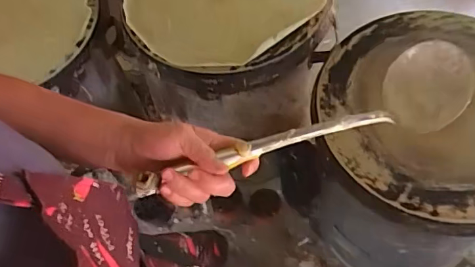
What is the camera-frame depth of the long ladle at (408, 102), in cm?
46.7
